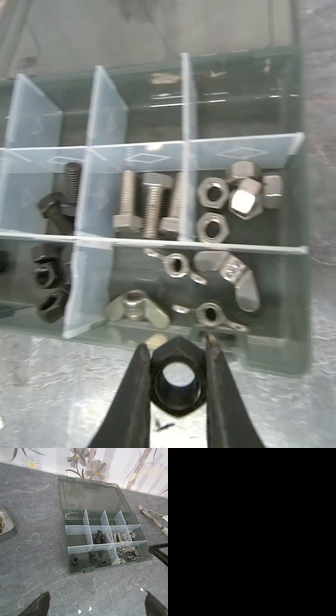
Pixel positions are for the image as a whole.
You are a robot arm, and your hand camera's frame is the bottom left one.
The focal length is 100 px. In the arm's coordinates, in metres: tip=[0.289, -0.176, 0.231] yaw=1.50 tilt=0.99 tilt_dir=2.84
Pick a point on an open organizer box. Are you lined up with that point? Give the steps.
Open organizer box: at (104, 563)
Spot straight below the gripper: (69, 597)
Offset right in the picture ~ 0.098 m
Offset up in the picture ~ 0.090 m
Picture right, in the arm's axes = (cos(yaw), sin(yaw)) = (cos(1.50), sin(1.50)) = (0.071, 0.997)
Picture up, in the arm's axes = (-sin(yaw), cos(yaw)) = (-0.997, 0.071)
Move = offset right * picture right + offset up * picture up = 0.098 * (0.071, 0.997) + 0.090 * (-0.997, 0.071) = (-0.083, 0.104) m
Goal = tip + move = (0.289, -0.176) + (-0.083, 0.104) = (0.206, -0.072) m
Length of the move = sqrt((-0.083)**2 + 0.104**2) = 0.133 m
Lined up (within 0.02 m)? 0.133 >= 0.02, so no
